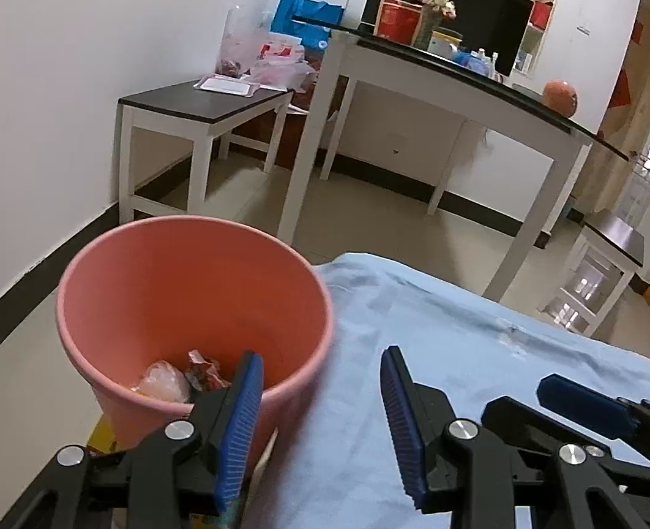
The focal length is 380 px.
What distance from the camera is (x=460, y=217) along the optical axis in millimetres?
2050

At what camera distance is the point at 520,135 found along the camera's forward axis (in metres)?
0.737

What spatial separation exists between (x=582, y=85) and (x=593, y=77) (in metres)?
0.092

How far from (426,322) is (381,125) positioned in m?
1.712

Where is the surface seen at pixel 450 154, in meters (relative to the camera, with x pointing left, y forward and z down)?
(-0.672, 1.879, -0.584)

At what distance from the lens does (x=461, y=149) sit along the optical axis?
187.8cm

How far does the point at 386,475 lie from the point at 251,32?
5.761ft

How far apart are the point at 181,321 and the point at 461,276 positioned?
1344 mm

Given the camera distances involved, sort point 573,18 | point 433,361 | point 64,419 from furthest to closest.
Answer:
point 573,18
point 64,419
point 433,361

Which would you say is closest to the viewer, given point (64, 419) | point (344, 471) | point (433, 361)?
point (344, 471)

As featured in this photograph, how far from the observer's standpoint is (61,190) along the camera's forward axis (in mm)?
770

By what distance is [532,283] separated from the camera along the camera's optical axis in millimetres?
1667

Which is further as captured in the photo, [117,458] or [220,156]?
[220,156]

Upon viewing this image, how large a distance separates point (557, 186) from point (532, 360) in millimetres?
605

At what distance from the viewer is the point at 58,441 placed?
0.538m

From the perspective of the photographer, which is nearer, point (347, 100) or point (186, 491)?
point (186, 491)

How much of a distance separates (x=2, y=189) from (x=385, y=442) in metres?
0.828

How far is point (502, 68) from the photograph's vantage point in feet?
4.604

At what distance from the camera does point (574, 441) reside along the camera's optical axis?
0.319ft

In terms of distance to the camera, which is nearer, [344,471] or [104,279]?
[344,471]

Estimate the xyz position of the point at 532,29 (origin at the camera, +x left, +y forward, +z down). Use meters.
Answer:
(-1.100, 1.480, -1.232)

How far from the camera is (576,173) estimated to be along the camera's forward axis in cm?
181.8

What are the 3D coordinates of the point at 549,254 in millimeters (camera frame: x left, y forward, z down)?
(-1400, 2059, -63)
